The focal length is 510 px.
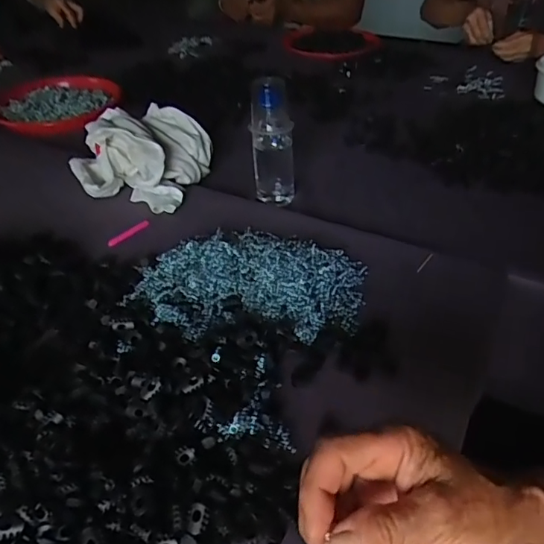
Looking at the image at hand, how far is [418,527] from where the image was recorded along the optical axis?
0.780ft

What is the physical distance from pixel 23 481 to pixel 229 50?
1180 millimetres

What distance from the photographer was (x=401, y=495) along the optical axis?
10.10 inches

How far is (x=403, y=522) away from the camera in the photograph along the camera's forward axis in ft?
0.78

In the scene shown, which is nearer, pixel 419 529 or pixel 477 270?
pixel 419 529

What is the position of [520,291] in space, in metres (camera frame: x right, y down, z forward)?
(0.311, 0.024, 0.619)

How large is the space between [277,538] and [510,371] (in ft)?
1.37

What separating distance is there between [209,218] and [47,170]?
1.045ft

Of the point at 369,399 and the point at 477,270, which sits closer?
the point at 369,399

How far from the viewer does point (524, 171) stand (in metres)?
0.82

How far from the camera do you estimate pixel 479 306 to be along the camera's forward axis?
24.71 inches

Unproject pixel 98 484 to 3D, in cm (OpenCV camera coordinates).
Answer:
(-12.8, 15.7, 39.5)

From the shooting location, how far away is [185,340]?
1.770 ft

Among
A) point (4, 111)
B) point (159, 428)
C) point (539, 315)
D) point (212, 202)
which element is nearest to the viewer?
point (159, 428)

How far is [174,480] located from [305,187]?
1.768ft

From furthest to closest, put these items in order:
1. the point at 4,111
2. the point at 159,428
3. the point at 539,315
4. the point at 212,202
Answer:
the point at 4,111 → the point at 212,202 → the point at 539,315 → the point at 159,428

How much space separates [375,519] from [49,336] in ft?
1.42

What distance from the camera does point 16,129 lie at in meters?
1.00

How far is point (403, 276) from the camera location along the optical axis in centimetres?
63.4

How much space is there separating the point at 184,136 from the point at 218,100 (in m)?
0.36

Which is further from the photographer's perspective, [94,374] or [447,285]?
[447,285]

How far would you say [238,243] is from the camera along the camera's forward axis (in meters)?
0.67

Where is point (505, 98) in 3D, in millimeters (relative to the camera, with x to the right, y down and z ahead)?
(501, -372, 1054)
